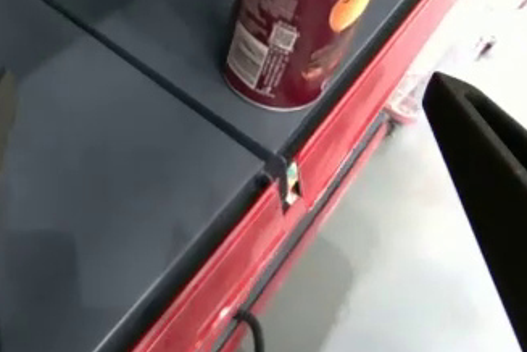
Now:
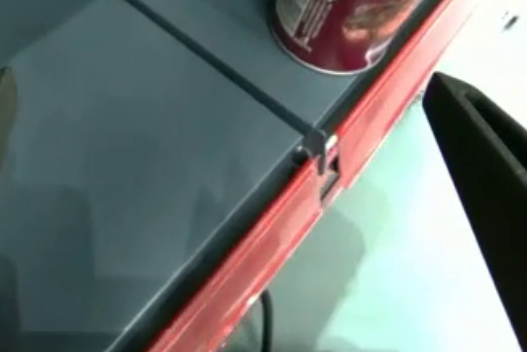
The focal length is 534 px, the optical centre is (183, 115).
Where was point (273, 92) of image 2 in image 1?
[237, 124]
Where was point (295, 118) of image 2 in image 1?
[259, 147]
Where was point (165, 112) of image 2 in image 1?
[138, 144]
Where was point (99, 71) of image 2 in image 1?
[77, 109]
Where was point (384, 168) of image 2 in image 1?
[369, 194]
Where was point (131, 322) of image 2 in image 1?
[107, 336]
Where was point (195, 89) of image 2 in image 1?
[166, 123]
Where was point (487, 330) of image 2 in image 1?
out of view
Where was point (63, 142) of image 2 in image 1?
[45, 175]
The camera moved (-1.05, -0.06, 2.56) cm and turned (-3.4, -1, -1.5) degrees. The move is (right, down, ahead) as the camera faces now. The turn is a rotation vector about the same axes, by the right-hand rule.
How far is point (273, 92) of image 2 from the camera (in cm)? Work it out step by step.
In image 1: (237, 124)
Lens distortion: small
Corrected for the turn = (237, 124) rotated by (3.4, 1, 1.5) degrees = (247, 94)
Disparity in x = 247 - 273 = -26 px
Pixels from centre = 247 - 183 = 64 px
Depth = (focal length · move right - pixels from centre · move ahead) / disparity = (534 · (-1.05) - 64 · 2.56) / (-26) = (-560.7 - 163.84) / (-26) = -724.54 / (-26) = 27.9 cm
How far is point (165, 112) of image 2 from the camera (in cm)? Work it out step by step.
In image 1: (138, 144)
Lens distortion: small
Corrected for the turn = (138, 144) rotated by (3.4, 1, 1.5) degrees = (147, 111)
Disparity in x = 147 - 165 = -18 px
Pixels from centre = 147 - 183 = -36 px
Depth = (focal length · move right - pixels from centre · move ahead) / disparity = (534 · (-1.05) - (-36) · 2.56) / (-18) = (-560.7 - (-92.16)) / (-18) = -468.54 / (-18) = 26.0 cm
